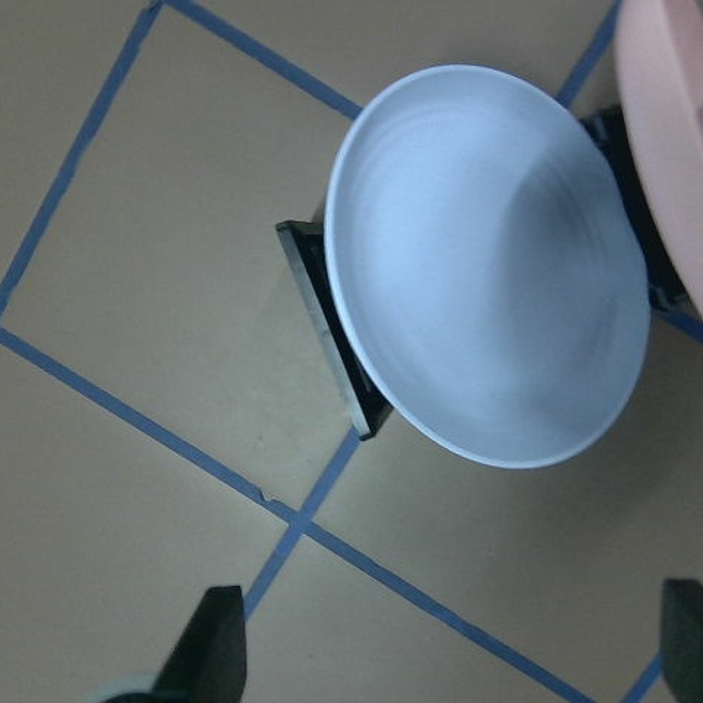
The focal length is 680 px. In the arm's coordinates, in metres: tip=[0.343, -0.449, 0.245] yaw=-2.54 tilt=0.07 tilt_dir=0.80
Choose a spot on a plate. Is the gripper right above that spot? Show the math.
Plate: pixel (486, 267)
Going straight down, the gripper lands at: (444, 435)
Error right in the picture ≈ 0.023 m
Error up in the picture ≈ 0.079 m
Picture right, in the arm's axes = (cos(yaw), sin(yaw)) = (cos(-2.54), sin(-2.54)) = (-0.824, -0.566)
Picture up, in the arm's axes = (-sin(yaw), cos(yaw)) = (0.566, -0.824)
Move = error right × picture right + error up × picture up = 0.023 × (-0.824, -0.566) + 0.079 × (0.566, -0.824) = (0.026, -0.078) m
Goal = tip + move = (0.343, -0.449) + (0.026, -0.078) = (0.369, -0.527) m
Length of the move = √(0.026² + (-0.078)²) = 0.082 m
Lined up (within 0.02 m)? 0.082 ≥ 0.02, so no
